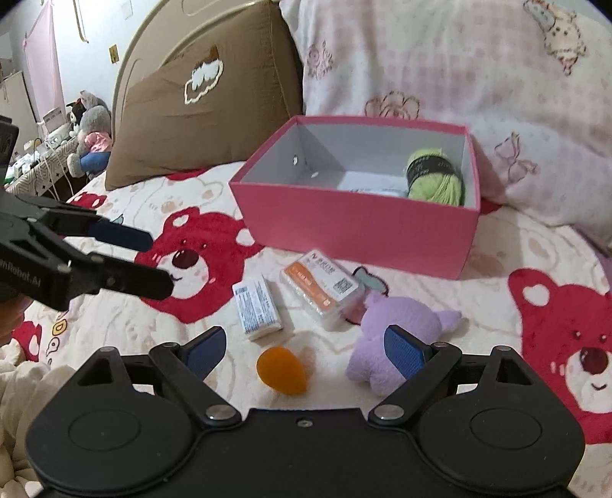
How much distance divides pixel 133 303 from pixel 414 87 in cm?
54.7

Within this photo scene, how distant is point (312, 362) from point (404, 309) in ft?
0.342

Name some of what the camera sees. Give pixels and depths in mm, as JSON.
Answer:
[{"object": "fuzzy lilac plush toy", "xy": [405, 313], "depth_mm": 255}]

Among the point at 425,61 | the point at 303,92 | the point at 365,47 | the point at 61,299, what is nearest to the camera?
the point at 61,299

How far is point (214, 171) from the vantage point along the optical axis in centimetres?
58.3

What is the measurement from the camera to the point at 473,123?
337 millimetres

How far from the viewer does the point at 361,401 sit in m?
0.235

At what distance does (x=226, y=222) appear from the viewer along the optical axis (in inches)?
17.96

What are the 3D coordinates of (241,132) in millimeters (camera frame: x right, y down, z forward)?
(-132, -274, 533)

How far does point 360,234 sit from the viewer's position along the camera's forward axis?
31.1 cm

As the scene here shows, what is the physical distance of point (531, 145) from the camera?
0.285 m

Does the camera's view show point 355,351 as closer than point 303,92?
Yes

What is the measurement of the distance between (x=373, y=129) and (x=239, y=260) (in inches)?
11.26

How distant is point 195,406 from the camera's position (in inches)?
2.22

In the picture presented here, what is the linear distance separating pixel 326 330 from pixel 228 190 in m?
0.352

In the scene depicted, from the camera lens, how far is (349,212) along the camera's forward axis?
29.1 cm

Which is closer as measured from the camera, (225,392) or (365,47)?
(225,392)

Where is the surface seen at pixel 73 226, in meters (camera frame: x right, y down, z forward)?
(-0.175, -0.029, 0.160)
